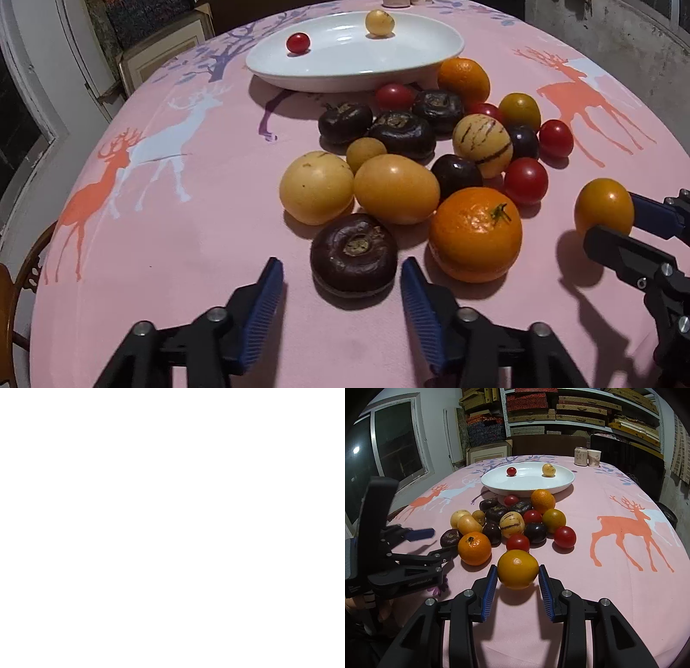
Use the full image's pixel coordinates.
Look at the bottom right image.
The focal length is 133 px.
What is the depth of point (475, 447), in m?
1.408
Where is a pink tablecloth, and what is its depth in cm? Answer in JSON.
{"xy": [614, 582], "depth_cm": 12.5}
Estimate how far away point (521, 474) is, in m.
0.411
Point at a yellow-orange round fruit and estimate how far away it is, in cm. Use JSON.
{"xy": [517, 569], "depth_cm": 10.6}
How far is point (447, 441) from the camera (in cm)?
115.8
